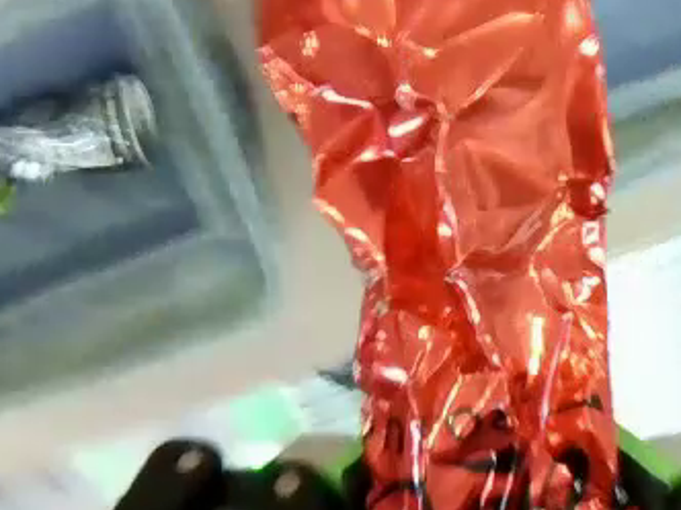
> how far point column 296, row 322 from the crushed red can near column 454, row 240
423 mm
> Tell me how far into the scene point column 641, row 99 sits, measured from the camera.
442 mm
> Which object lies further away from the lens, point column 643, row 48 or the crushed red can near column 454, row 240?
Point column 643, row 48
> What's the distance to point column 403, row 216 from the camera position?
92 mm
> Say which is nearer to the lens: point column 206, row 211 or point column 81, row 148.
Point column 81, row 148
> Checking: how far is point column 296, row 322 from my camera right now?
509 mm
